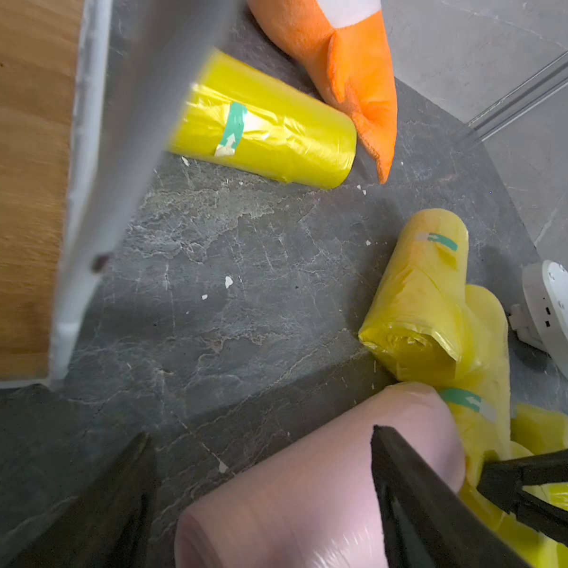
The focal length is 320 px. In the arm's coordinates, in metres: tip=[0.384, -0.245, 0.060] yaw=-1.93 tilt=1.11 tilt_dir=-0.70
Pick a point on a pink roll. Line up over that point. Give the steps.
Pink roll: at (293, 513)
Going straight down, the gripper lands at: (204, 457)
Error right in the image ~ 0.015 m
Error up in the image ~ -0.016 m
Image right, in the arm's axes = (cos(yaw), sin(yaw)) = (cos(-1.93), sin(-1.93)) = (-0.352, -0.936)
Image up, in the arm's axes = (-sin(yaw), cos(yaw)) = (0.936, -0.352)
Move = error right * image right + error up * image up = 0.015 * (-0.352, -0.936) + (-0.016) * (0.936, -0.352) = (-0.020, -0.008) m
Goal = tip + move = (0.384, -0.245) + (-0.020, -0.008) = (0.364, -0.253) m
Distance to move = sqrt((-0.020)**2 + (-0.008)**2) = 0.022 m
Lined up before moving (within 0.02 m)? 0.022 >= 0.02, so no
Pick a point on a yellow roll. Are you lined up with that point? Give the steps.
Yellow roll: at (252, 125)
Going straight down, the gripper lands at: (204, 457)
Error right in the image ~ -0.007 m (as if seen from straight overhead; perspective puts the point's pixel right of the landing spot)
Error up in the image ~ 0.139 m
Image right, in the arm's axes = (cos(yaw), sin(yaw)) = (cos(-1.93), sin(-1.93)) = (-0.352, -0.936)
Image up, in the arm's axes = (-sin(yaw), cos(yaw)) = (0.936, -0.352)
Move = error right * image right + error up * image up = -0.007 * (-0.352, -0.936) + 0.139 * (0.936, -0.352) = (0.133, -0.042) m
Goal = tip + move = (0.384, -0.245) + (0.133, -0.042) = (0.517, -0.287) m
Distance to move = sqrt(0.133**2 + (-0.042)**2) = 0.139 m
Lined up (within 0.02 m)? 0.139 >= 0.02, so no
